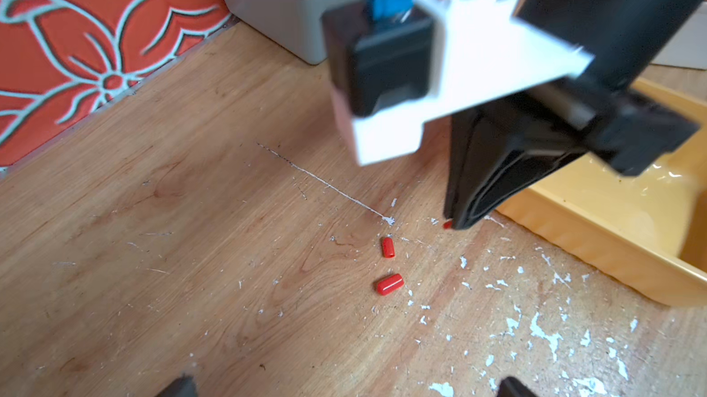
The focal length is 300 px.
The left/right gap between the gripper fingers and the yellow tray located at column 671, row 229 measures 30.6 cm right.
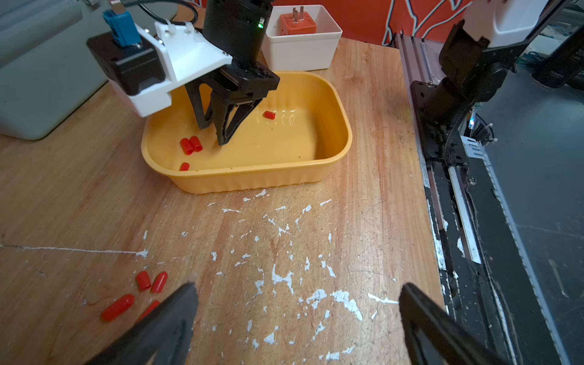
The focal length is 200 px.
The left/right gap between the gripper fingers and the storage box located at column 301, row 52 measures 1.2 cm right.
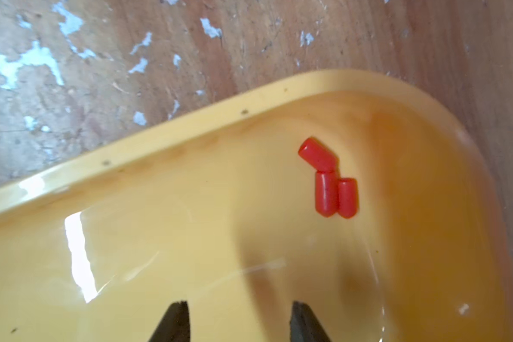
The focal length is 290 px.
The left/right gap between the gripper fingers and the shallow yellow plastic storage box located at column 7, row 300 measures 11.4 cm left.
